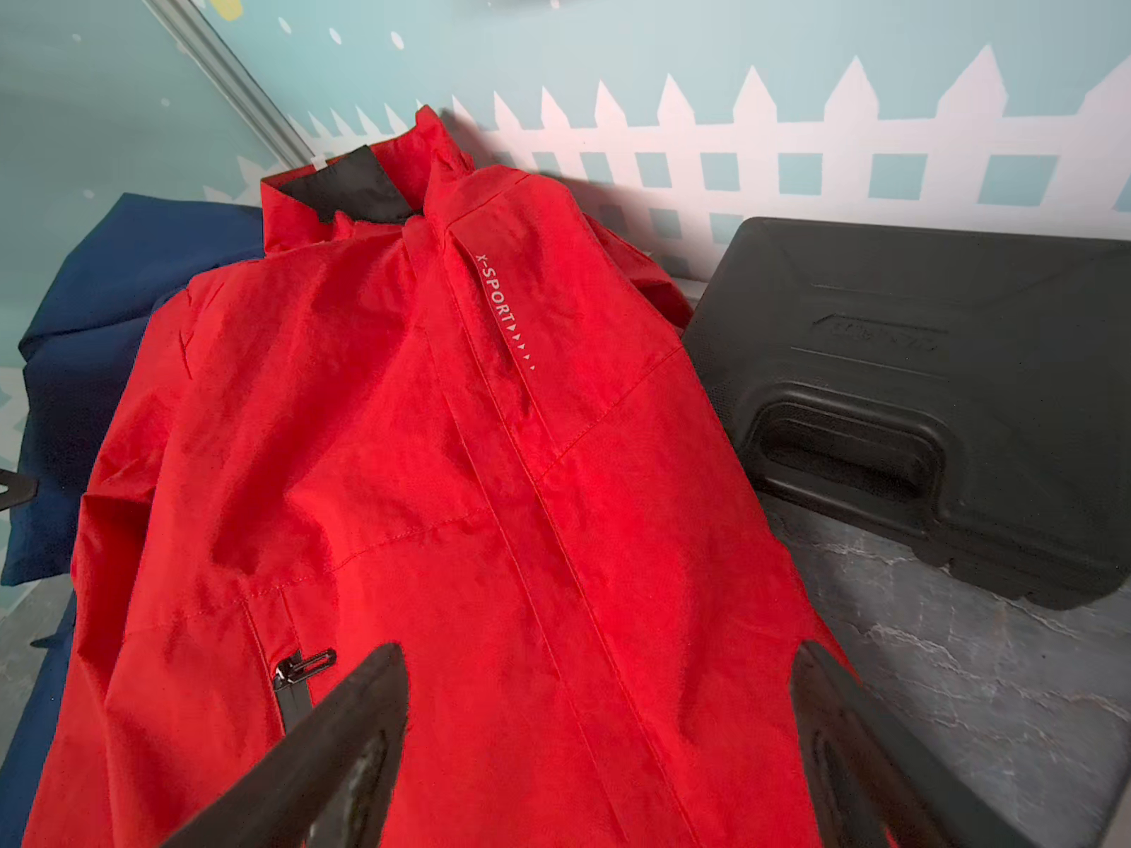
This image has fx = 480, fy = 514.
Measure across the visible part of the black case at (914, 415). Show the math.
Real size ~ 19.0 cm
Edge pixels: (906, 543), (927, 230)
Size in pixels = sqrt((927 - 906)**2 + (543 - 230)**2) = 314 px
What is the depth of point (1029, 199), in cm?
28.4
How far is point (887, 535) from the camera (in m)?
0.253
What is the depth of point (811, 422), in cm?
28.2
